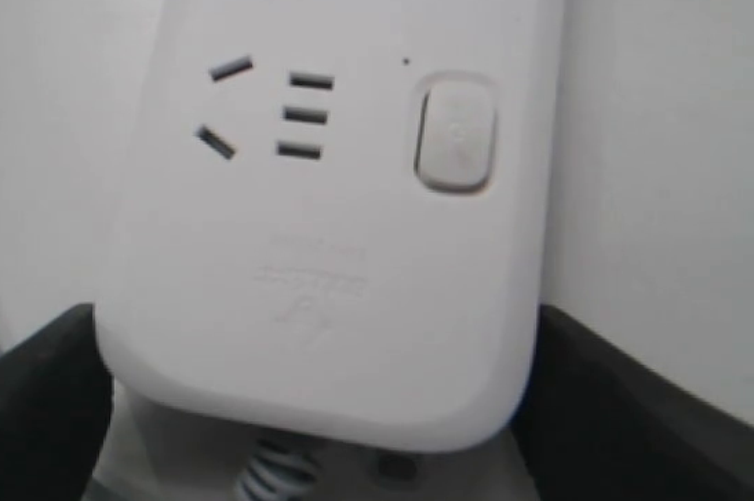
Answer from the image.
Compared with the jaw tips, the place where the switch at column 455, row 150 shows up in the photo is higher.
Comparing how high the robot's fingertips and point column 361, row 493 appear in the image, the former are higher.
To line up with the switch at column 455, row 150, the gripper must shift right.
